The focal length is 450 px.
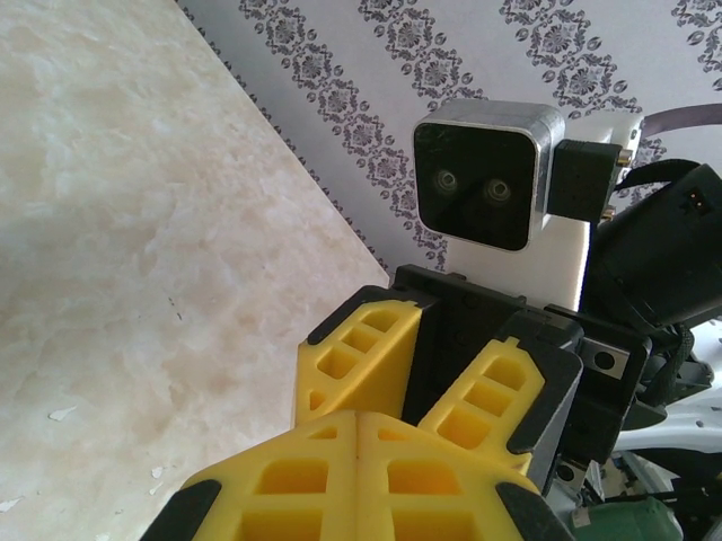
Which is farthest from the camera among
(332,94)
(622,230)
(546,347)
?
(332,94)

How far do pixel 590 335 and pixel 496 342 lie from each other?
0.041 meters

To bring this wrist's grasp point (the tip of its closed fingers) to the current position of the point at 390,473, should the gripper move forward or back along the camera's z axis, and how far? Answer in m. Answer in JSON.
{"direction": "back", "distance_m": 0.024}

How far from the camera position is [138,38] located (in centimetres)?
49.2

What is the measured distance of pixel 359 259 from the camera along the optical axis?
62.0 cm

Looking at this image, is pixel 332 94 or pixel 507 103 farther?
pixel 332 94

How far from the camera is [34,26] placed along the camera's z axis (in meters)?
0.394

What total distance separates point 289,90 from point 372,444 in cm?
65.9

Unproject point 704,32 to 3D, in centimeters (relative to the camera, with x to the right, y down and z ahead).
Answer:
(38.0, -26.2, 47.7)

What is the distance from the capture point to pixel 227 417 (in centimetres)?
35.5

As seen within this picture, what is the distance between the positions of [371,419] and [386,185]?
609 millimetres

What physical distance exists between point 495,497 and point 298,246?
1.582 feet

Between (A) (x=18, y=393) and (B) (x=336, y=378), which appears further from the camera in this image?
(A) (x=18, y=393)

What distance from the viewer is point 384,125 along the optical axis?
634mm

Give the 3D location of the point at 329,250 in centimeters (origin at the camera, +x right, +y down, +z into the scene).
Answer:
(-3.1, -3.0, 57.7)

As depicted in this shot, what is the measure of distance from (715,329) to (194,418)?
37.0cm

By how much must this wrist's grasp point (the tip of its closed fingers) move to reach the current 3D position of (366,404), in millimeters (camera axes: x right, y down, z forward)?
(3, 5, 40)

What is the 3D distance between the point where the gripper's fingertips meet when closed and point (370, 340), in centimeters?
4.9

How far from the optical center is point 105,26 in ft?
1.515

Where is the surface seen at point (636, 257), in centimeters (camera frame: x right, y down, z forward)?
(12.0, -0.7, 18.7)

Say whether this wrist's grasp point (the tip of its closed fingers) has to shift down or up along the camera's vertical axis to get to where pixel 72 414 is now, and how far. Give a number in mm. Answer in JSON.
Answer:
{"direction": "down", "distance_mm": 54}

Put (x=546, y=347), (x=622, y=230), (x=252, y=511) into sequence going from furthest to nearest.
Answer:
1. (x=622, y=230)
2. (x=546, y=347)
3. (x=252, y=511)

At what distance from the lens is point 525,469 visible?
0.101 metres

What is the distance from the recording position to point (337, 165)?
680mm

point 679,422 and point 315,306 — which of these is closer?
point 679,422

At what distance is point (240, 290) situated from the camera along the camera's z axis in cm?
43.0

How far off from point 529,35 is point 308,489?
1.968 ft
